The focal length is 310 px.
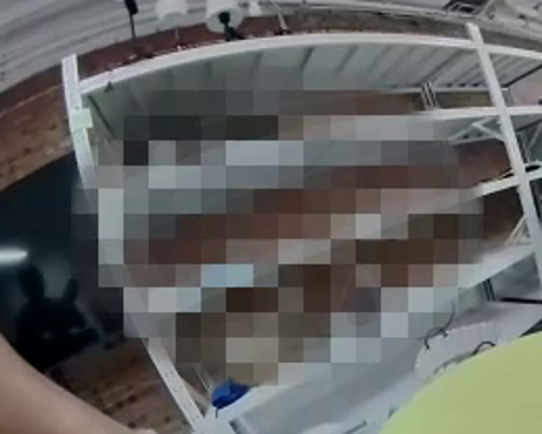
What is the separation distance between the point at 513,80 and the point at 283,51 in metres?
2.128

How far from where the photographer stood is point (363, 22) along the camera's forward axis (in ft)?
7.502

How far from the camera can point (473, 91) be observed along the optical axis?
90.66 inches

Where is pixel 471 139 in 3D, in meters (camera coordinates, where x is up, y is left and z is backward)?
(0.693, -1.480, -2.192)

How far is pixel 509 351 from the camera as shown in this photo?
405 mm

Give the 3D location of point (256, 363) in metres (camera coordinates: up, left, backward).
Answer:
(-0.565, 0.088, -1.232)

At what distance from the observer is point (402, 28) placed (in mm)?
2345

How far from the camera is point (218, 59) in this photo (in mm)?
1388

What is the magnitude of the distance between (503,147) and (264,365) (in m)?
2.556

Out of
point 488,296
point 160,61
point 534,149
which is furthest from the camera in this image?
point 534,149

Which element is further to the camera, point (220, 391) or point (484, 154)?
point (484, 154)

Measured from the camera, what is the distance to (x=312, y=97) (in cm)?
202.5

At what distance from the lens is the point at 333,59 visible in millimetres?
1609

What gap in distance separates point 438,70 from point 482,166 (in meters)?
0.858

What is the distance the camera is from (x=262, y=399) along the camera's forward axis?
108.6cm

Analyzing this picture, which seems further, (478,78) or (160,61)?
(478,78)

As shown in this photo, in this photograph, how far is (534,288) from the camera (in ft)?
5.751

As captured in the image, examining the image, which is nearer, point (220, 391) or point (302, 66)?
point (220, 391)

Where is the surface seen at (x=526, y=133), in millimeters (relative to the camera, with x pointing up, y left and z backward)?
(888, -2095, -2226)

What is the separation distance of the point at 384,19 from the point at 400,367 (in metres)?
2.541

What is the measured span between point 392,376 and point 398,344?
39.1 centimetres

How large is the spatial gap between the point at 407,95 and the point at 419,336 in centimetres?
174.4

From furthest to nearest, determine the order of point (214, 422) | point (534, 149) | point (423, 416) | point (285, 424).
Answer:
point (534, 149), point (285, 424), point (214, 422), point (423, 416)
